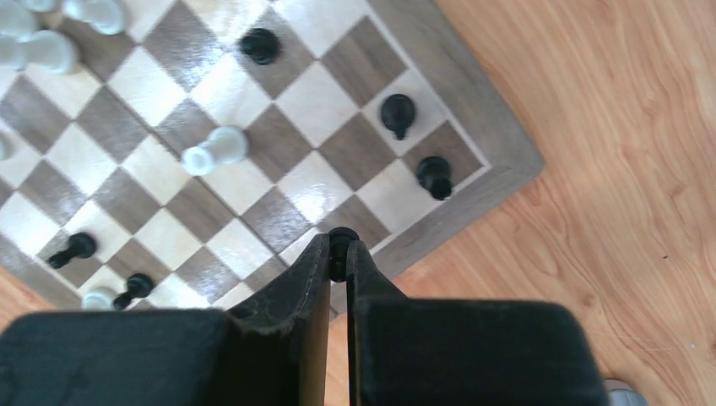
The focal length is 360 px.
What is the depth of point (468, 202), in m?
0.190
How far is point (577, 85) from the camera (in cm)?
19.0
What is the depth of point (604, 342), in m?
0.248
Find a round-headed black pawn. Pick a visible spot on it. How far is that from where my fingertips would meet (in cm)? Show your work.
Where the fingertips would meet: pixel (339, 244), depth: about 14.9 cm
Round-headed black pawn: pixel (259, 46), depth: about 16.1 cm
Ahead = object depth - fingertip depth = 16.1 - 14.9 = 1.2 cm
Right of the fingertips: about -3.6 cm
Down from the fingertips: about -8.7 cm
Distance = sqrt(ahead^2 + right^2 + down^2) = sqrt(1.2^2 + (-3.6)^2 + (-8.7)^2) = 9.5 cm
